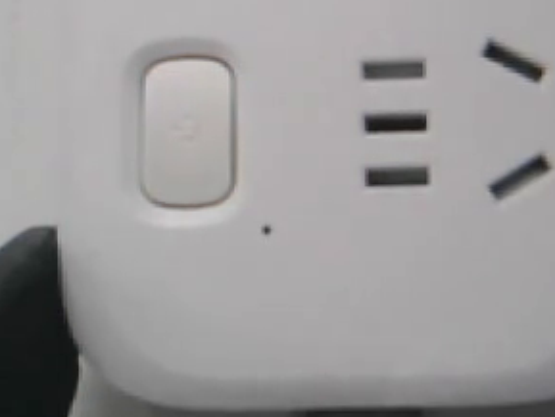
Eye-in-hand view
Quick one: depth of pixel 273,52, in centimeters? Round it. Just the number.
10
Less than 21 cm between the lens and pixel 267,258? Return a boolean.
true
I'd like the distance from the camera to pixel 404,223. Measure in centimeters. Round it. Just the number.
10
